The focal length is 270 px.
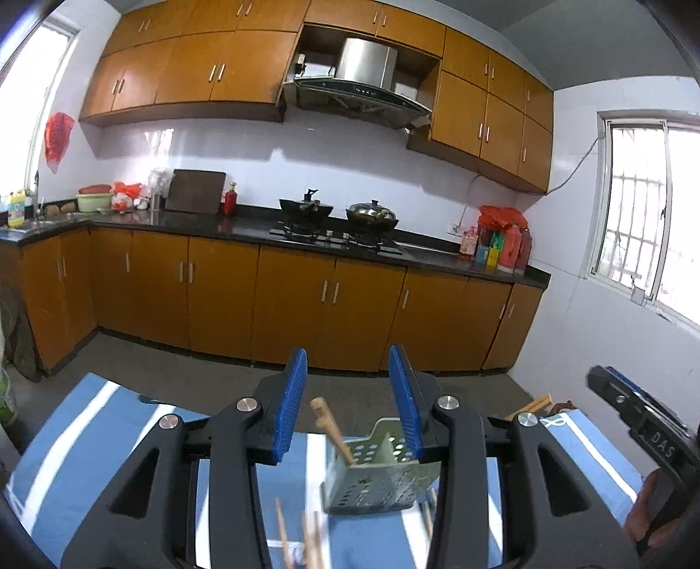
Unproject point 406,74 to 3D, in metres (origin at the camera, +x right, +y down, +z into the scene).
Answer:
(0.437, -1.589, 1.561)

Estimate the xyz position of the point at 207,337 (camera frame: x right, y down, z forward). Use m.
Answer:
(-0.805, 0.302, 1.364)

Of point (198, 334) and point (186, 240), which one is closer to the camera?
point (186, 240)

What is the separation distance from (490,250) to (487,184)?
1.874 feet

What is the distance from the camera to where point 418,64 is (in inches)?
54.30

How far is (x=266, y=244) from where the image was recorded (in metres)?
1.263

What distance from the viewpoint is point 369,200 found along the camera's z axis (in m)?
1.836

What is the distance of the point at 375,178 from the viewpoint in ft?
5.892

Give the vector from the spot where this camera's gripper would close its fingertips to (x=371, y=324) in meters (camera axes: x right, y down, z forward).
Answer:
(0.124, 0.189, 1.366)

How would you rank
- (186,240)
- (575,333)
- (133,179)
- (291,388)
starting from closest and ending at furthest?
(291,388) → (186,240) → (575,333) → (133,179)

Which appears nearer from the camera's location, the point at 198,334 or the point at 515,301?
the point at 198,334

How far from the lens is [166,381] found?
113.0 cm

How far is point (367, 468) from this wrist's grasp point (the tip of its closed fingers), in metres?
0.171

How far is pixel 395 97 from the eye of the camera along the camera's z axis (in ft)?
4.020

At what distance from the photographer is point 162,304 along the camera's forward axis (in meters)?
1.254

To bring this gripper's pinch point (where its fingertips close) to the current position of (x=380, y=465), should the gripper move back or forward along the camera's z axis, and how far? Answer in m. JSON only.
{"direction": "forward", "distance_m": 0.090}

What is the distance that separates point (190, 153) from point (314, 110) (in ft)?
3.072

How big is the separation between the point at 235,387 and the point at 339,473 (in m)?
1.254

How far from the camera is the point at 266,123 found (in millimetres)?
1557

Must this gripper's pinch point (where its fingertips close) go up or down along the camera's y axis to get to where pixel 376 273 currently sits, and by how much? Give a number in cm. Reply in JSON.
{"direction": "up", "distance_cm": 9.2}

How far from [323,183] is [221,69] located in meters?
1.059

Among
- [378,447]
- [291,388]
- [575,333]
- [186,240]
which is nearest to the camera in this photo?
[291,388]

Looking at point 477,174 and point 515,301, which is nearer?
point 515,301

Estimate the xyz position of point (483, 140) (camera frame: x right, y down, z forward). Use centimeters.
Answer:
(89.2, -95.7, 145.1)

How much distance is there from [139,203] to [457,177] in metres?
2.402

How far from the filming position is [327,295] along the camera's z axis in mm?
1398

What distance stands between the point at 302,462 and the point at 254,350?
1196 mm
